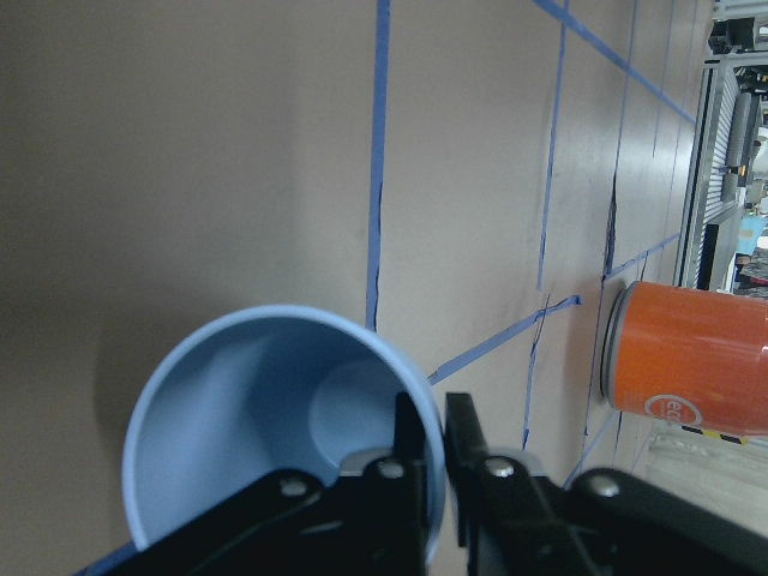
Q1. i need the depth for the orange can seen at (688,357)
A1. 65.7 cm

